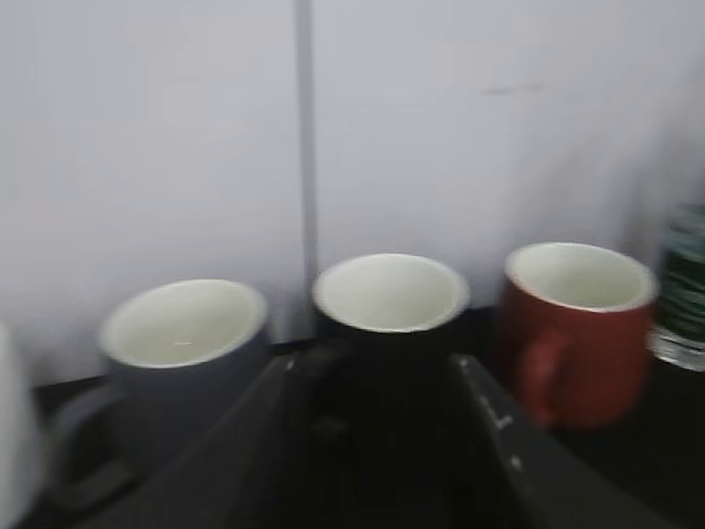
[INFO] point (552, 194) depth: 44.3 centimetres.
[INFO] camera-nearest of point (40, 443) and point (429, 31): Point (40, 443).
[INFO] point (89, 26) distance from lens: 31.4 centimetres.
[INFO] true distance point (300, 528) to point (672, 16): 39.5 centimetres.
